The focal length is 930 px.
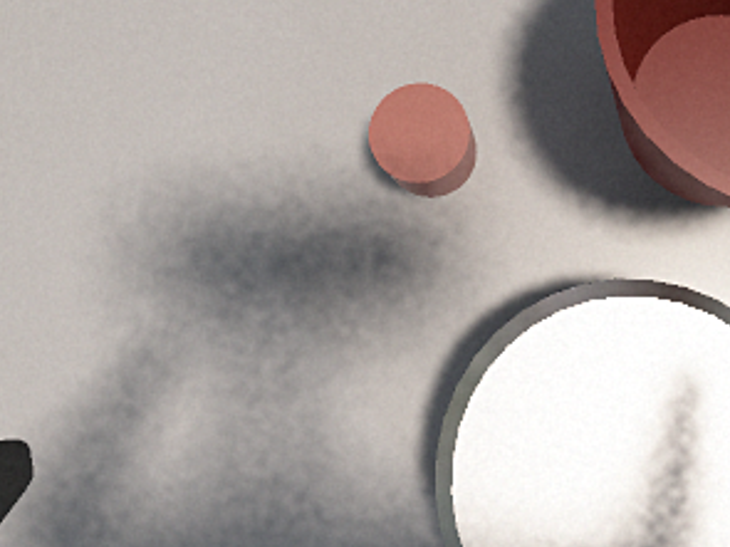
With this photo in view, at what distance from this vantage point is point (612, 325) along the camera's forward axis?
0.198 metres

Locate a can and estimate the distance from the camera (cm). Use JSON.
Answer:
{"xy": [637, 488], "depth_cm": 19.6}

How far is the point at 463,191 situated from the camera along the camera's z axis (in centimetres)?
24.0

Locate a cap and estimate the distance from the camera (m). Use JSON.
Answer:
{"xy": [424, 139], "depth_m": 0.215}

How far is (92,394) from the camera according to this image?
0.837 feet

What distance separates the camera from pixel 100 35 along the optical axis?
260 millimetres

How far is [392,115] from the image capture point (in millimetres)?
216

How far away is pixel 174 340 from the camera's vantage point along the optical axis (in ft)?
0.827
